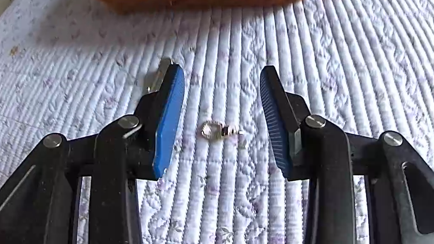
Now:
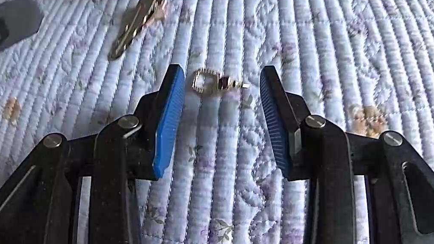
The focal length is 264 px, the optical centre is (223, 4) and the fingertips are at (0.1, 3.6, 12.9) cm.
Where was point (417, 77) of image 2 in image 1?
[378, 121]
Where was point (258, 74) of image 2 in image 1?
[250, 124]
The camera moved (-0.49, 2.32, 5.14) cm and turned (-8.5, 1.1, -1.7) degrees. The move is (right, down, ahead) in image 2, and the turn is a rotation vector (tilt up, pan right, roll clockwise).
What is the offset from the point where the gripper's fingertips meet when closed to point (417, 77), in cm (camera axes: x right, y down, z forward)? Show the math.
Match in image 1: (378, 121)
Lens distortion: too large to triangulate
Depth ≈ 12.1 cm
Right of the camera ≈ 11.6 cm
Down from the camera ≈ 4.3 cm
Offset = (right, down, depth) - fingertips = (11.6, 4.3, 12.1) - (0.1, 3.6, 12.9) = (11.5, 0.7, -0.8) cm
Between the fingers? no
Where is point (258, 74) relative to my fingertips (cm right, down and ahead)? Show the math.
Match in image 1: (250, 124)
Lens distortion: too large to triangulate
Depth ≈ 14.4 cm
Right of the camera = (x - centre x) × depth / focal length = (258 - 223) × 14.4 / 264 = 1.9 cm
Down from the camera = (y - centre y) × depth / focal length = (74 - 4) × 14.4 / 264 = 3.8 cm
Offset = (right, down, depth) - fingertips = (1.9, 3.8, 14.4) - (0.1, 3.6, 12.9) = (1.8, 0.2, 1.5) cm
Between the fingers? maybe
